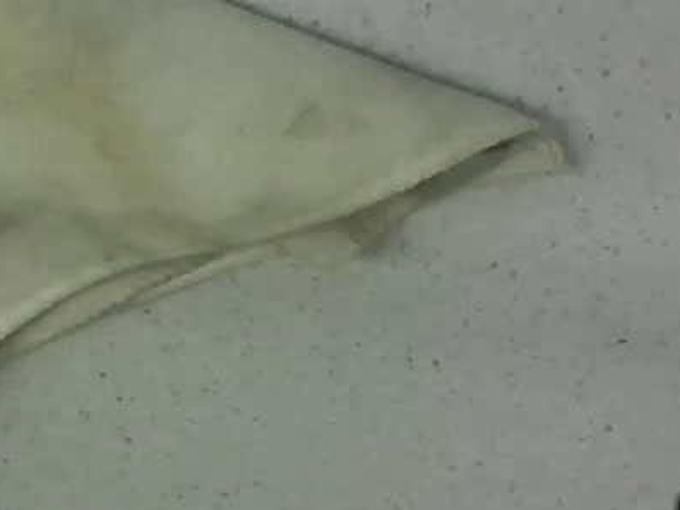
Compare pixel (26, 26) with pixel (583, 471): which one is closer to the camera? Going with pixel (26, 26).
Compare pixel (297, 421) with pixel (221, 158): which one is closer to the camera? Going with pixel (221, 158).
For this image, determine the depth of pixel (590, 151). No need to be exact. Close to 38 cm.
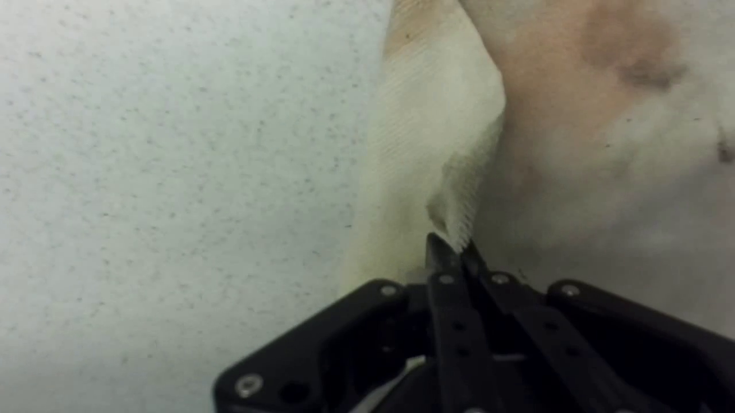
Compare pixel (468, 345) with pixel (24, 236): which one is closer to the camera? Going with pixel (468, 345).
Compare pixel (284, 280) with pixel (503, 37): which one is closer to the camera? Going with pixel (503, 37).
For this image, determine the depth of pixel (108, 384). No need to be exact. Close to 25 cm.
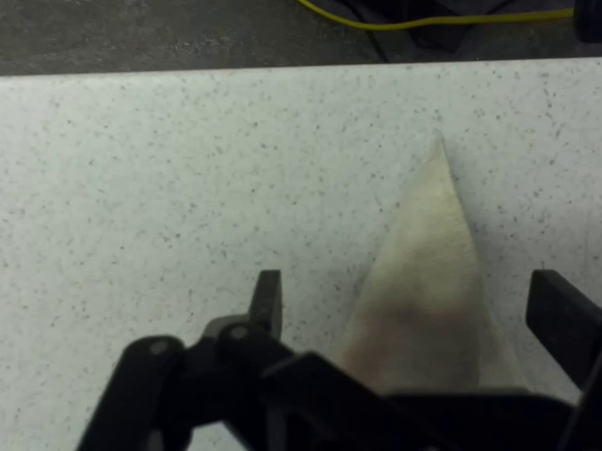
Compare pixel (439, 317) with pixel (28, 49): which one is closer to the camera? Going with pixel (439, 317).
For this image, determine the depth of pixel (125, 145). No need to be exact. Close to 20 cm.
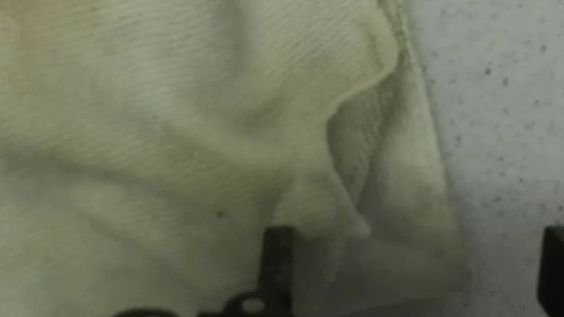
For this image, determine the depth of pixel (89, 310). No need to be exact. Close to 19 cm.
